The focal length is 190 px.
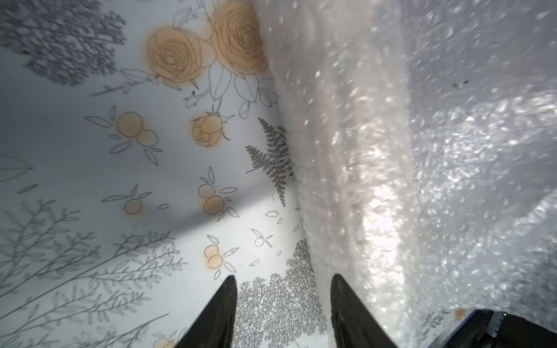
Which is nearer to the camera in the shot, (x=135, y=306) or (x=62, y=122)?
(x=62, y=122)

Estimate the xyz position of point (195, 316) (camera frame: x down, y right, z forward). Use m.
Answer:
(0.091, -0.058, 0.131)

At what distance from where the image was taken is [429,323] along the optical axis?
24.2cm

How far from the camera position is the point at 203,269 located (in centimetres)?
12.9

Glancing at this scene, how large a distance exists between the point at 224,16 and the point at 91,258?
147 mm

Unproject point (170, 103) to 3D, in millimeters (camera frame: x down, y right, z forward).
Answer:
(-36, -62, 109)

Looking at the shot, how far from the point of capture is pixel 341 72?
0.077 metres

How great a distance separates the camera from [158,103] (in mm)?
107

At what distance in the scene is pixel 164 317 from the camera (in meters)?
0.124

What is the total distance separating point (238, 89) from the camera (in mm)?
121

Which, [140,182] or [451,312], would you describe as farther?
[451,312]

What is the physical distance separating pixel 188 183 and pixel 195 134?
28mm

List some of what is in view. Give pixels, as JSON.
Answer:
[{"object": "wrapped vase", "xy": [356, 157]}]

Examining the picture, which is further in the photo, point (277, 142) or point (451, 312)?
point (451, 312)

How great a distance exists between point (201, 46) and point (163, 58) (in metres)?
0.021

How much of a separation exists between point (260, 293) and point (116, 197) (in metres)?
0.112

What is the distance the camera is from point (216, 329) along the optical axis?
67mm

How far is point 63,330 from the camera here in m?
0.106
